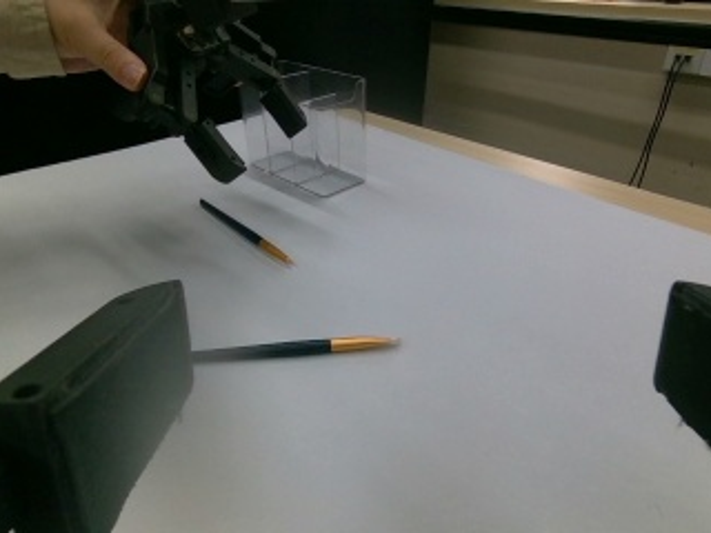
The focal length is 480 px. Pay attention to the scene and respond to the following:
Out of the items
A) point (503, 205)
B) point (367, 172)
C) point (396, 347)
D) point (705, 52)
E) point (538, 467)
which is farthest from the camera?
point (705, 52)

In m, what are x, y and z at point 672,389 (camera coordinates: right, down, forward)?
(0.057, 0.022, 0.084)

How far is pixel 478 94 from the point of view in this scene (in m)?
1.73

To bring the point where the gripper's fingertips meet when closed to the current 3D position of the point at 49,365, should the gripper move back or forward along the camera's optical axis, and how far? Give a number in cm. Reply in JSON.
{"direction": "back", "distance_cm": 5.2}

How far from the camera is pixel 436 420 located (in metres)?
0.24

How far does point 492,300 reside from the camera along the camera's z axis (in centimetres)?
31.8

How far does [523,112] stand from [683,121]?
0.49m

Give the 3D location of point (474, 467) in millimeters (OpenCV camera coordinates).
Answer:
(54, 91, 215)

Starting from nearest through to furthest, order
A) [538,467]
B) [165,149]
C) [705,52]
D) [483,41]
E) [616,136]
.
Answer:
1. [538,467]
2. [165,149]
3. [705,52]
4. [616,136]
5. [483,41]

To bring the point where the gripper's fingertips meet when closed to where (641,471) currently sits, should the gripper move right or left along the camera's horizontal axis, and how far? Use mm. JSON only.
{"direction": "right", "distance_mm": 113}

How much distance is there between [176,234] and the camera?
1.338ft

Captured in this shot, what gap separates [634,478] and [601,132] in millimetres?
1509

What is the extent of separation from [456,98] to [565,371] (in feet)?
5.59

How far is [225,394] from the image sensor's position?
25.9 centimetres

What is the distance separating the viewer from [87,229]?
42.0cm

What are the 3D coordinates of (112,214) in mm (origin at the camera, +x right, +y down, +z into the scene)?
(-218, -47, 443)

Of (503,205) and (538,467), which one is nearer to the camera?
(538,467)

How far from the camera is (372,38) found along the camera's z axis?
119.4cm

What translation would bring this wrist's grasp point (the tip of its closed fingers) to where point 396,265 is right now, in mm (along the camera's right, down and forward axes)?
(17, -7, 246)

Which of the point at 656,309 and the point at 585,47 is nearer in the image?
the point at 656,309

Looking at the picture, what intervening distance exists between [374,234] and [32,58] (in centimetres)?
25.8

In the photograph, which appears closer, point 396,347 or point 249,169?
point 396,347

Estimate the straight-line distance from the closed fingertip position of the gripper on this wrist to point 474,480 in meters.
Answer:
0.14

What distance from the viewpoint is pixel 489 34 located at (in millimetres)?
1602

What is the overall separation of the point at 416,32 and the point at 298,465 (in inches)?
51.68

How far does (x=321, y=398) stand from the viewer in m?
0.25

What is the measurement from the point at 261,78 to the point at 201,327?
201 millimetres
